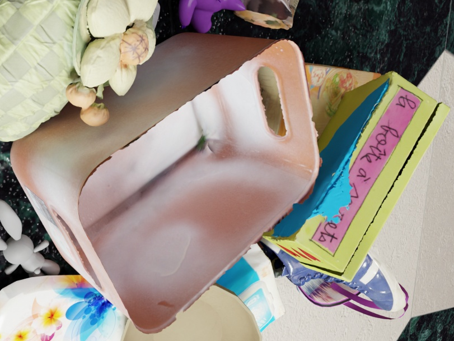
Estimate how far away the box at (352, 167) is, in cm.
58.7
